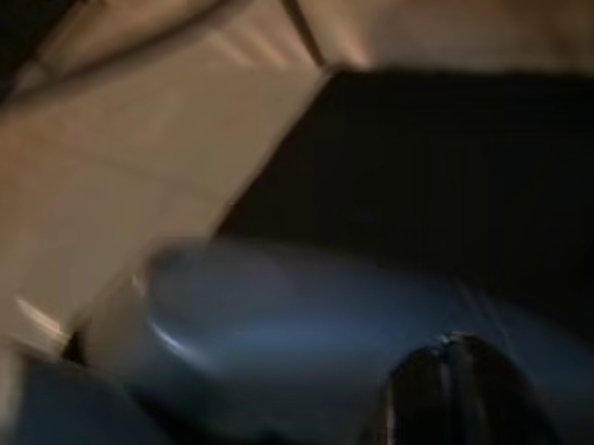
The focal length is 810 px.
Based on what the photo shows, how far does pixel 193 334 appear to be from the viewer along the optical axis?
0.283 metres

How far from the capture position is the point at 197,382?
280 mm

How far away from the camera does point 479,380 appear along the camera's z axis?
8.7cm

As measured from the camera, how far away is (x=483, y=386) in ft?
0.283

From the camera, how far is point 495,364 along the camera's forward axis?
3.62 inches

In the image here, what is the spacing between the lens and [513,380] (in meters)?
0.091

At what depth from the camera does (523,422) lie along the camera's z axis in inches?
3.26

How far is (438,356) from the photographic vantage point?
0.306 ft
